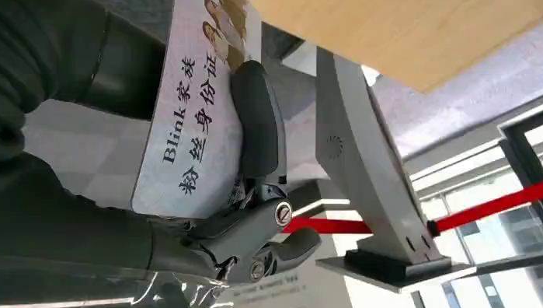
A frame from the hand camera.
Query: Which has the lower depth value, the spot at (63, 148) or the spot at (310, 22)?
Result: The spot at (310, 22).
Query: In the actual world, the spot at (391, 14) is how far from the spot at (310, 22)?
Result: About 9 cm.
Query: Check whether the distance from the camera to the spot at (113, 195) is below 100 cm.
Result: No.
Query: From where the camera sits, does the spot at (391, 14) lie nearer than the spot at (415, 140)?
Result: Yes.
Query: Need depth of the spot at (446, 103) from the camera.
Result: About 247 cm.
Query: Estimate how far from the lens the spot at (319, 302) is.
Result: About 319 cm.
